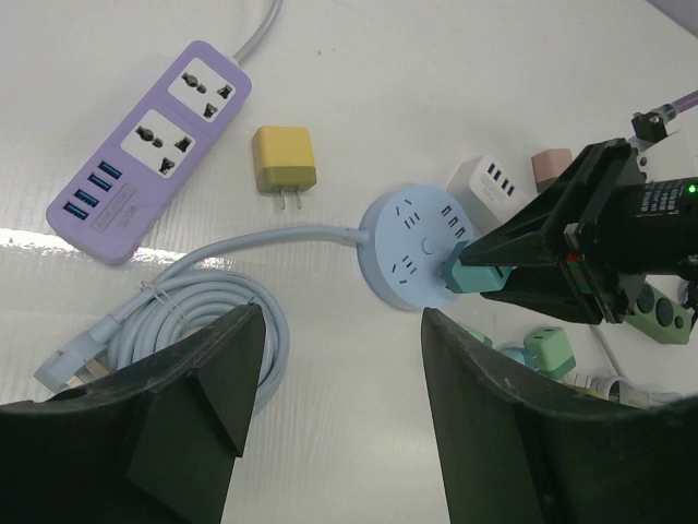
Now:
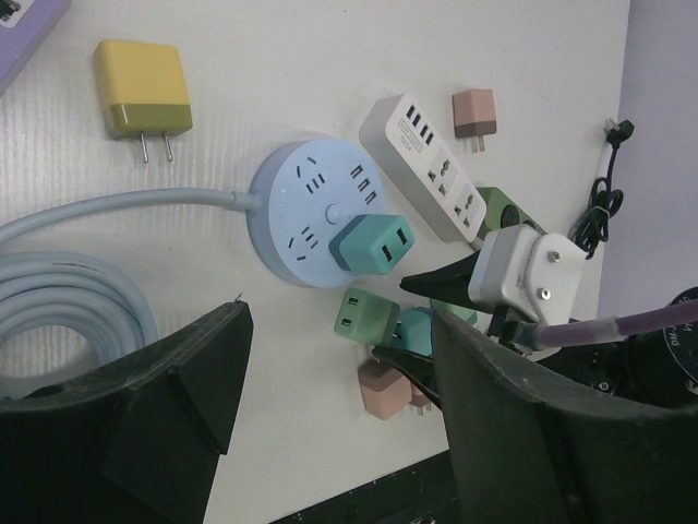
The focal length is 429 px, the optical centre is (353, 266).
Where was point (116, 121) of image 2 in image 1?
[265, 180]
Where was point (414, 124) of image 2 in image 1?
[496, 179]
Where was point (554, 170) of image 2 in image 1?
hidden
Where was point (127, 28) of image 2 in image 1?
[273, 120]
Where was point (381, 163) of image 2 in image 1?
[467, 214]
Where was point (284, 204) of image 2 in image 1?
[384, 242]
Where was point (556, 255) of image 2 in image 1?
moved
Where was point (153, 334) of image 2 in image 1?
[284, 333]
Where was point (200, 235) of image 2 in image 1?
[318, 268]
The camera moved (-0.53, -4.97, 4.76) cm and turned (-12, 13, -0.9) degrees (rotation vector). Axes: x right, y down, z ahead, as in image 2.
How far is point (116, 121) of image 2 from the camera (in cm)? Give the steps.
In image 1: (265, 180)
Lens distortion: small
With the camera's turn undone = (265, 180) rotated by (12, -13, 0.9) degrees = (148, 67)
Shift in y = 67 - 121 = -54 px
Pixels from centre = 67 - 266 = -199 px
Depth = (focal length * move down - pixels from centre * move ahead) / shift = (429 * (-4.97) - (-199) * 4.76) / (-54) = (-2132.13 - (-947.24)) / (-54) = -1184.89 / (-54) = 21.9 cm
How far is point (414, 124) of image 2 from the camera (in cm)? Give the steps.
In image 1: (496, 179)
Lens distortion: small
With the camera's turn undone = (496, 179) rotated by (12, -13, 0.9) degrees = (401, 88)
Shift in y = 88 - 124 = -36 px
Pixels from centre = 88 - 266 = -178 px
Depth = (focal length * move down - pixels from centre * move ahead) / shift = (429 * (-4.97) - (-178) * 4.76) / (-36) = (-2132.13 - (-847.28)) / (-36) = -1284.85 / (-36) = 35.7 cm
